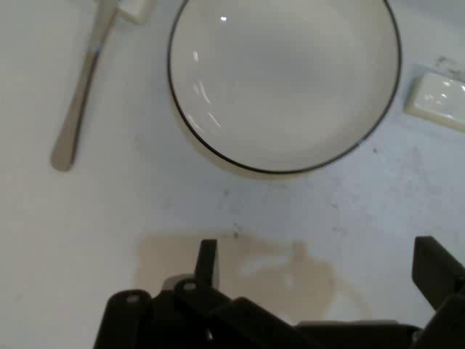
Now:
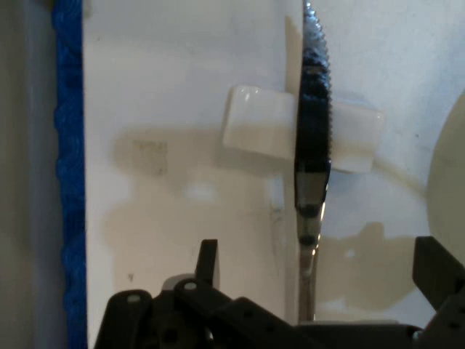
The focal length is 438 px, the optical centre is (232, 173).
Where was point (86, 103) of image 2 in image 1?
out of view
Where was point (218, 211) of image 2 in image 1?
[61, 27]
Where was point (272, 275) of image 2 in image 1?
[77, 72]
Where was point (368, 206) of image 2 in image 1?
[141, 47]
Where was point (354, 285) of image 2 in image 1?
[119, 91]
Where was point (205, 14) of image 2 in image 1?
out of view
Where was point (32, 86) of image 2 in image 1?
out of view
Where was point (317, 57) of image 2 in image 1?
out of view
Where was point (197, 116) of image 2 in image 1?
out of view
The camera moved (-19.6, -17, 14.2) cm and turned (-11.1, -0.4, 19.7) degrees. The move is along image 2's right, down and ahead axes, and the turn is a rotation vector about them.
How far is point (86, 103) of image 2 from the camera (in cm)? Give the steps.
Match in image 1: out of view, so can't triangulate
Depth ~ 23.9 cm
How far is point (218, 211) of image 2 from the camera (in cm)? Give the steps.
Match in image 1: (61, 27)
Lens distortion: small
With the camera's turn undone = (61, 27) rotated by (11.1, 0.4, -19.7) degrees = (-5, 1)
Parallax in x = -5 - 218 = -223 px
Pixels from centre = -5 - 232 = -237 px
Depth = (focal length * move right - pixels from centre * move ahead) / parallax = (438 * (-19.6) - (-237) * 14.2) / (-223) = (-8584.8 - (-3365.4)) / (-223) = -5219.4 / (-223) = 23.4 cm
